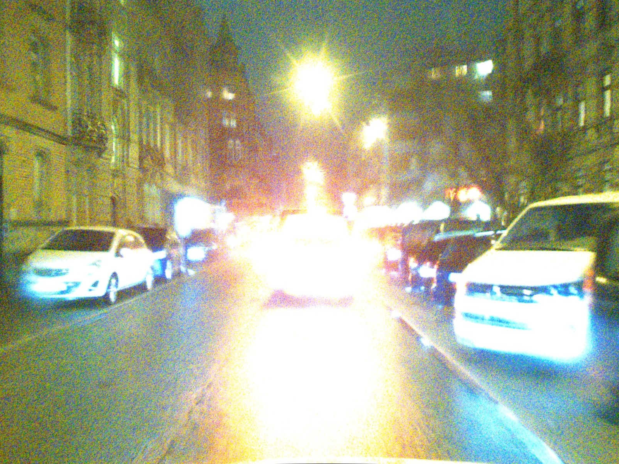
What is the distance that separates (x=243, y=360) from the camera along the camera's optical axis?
7.45 metres

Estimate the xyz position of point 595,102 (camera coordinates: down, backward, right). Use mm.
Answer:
(-5190, -26000, 12029)

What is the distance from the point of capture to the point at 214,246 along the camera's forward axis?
27142 millimetres

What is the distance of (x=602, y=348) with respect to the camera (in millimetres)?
5512

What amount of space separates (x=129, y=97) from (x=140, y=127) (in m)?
2.77

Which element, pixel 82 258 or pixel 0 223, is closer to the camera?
pixel 82 258

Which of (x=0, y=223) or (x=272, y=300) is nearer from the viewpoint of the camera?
(x=272, y=300)

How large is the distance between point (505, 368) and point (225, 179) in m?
65.9

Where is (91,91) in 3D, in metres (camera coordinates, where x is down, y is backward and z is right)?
(-5.01, -23.55, -8.14)

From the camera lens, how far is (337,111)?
37197 mm

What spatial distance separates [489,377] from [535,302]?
3.12 feet

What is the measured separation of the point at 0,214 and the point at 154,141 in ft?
55.7

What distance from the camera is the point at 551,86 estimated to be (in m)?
29.0

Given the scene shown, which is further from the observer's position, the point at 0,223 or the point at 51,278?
the point at 0,223

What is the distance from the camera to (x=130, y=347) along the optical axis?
26.7 ft

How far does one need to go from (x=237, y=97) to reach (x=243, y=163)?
750 centimetres

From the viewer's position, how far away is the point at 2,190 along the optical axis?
16.8 m

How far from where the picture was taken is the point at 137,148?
2833cm

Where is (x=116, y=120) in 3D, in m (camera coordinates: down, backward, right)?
(-4.52, -26.82, -8.24)

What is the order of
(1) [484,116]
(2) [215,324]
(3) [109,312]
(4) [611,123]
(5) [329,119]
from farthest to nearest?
(5) [329,119] → (1) [484,116] → (4) [611,123] → (3) [109,312] → (2) [215,324]

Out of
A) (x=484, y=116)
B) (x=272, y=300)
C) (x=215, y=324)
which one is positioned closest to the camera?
(x=215, y=324)

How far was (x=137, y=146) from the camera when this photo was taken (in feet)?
93.0

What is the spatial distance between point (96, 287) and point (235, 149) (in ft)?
200
